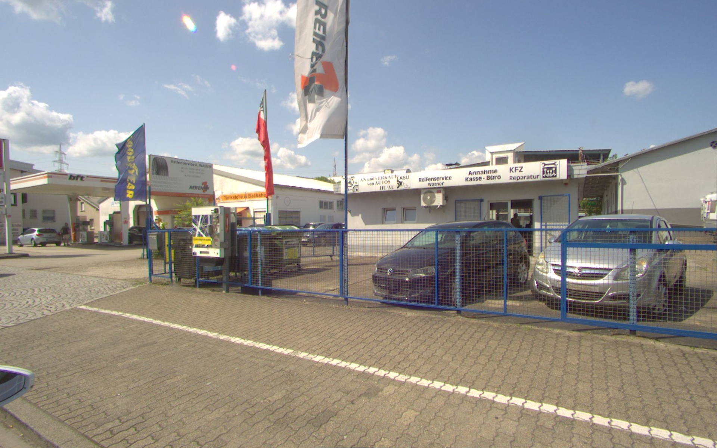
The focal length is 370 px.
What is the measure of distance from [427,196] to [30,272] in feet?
45.8

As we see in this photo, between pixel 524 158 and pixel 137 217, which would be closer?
pixel 137 217

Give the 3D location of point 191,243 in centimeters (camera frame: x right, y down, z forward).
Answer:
(-399, 30, 873)

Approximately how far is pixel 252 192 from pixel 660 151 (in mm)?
31311

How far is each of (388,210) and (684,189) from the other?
23.6 m

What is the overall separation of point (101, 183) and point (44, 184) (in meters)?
3.25

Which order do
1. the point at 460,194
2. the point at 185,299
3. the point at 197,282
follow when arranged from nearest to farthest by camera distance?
1. the point at 185,299
2. the point at 197,282
3. the point at 460,194

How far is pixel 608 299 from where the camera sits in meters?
4.69

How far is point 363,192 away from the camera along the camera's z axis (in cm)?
1618

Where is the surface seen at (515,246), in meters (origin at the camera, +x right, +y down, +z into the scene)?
(2.07, 0.20, 4.86)

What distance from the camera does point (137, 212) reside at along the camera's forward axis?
41.6 meters

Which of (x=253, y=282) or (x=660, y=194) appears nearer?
(x=253, y=282)

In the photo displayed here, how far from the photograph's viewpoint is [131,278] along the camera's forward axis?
10.3 meters

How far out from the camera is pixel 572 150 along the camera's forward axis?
67128mm

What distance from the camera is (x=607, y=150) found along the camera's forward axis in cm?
6521

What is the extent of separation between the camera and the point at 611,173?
1260 inches

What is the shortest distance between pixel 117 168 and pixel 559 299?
18.1 m

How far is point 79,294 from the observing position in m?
7.87

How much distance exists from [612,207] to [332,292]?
39.3 meters

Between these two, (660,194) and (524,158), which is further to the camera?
(524,158)

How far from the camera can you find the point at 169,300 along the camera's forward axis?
703 cm

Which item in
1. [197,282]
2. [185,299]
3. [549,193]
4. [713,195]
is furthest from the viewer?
[713,195]

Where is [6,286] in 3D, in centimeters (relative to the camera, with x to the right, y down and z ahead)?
(-871, 133, 907)
